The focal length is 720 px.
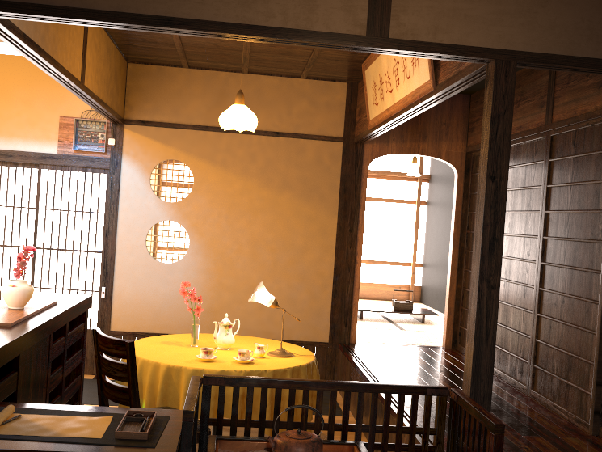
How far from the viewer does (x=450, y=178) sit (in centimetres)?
1039

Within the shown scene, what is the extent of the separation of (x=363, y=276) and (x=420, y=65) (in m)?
11.4

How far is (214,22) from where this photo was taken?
3147mm

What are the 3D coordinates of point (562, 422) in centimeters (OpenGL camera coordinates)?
(172, -129, -469)

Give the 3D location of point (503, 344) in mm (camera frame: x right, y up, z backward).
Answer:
(1695, -997, -5998)

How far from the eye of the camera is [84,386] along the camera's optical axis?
6.48 meters

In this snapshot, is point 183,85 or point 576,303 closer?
point 576,303

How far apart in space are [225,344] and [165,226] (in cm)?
1302

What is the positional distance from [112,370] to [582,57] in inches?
111

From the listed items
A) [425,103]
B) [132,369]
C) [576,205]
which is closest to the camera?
[132,369]

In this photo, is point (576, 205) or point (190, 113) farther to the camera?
point (190, 113)

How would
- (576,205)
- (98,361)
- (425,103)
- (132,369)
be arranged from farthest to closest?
1. (576,205)
2. (425,103)
3. (98,361)
4. (132,369)

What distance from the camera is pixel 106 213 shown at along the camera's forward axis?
694 centimetres

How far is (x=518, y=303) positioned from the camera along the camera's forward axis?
5.74 m

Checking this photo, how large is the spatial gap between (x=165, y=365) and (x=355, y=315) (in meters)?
3.06

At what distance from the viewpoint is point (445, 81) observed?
4038 millimetres

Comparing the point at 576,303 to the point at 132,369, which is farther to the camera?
the point at 576,303

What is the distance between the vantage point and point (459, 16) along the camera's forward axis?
10.7 ft

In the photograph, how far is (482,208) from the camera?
3289 millimetres

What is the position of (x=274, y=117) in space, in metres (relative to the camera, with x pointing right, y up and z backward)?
(-0.26, 1.07, -7.07)

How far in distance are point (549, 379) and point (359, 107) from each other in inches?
124

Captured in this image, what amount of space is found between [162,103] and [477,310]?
4.55 metres

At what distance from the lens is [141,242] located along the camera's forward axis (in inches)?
274
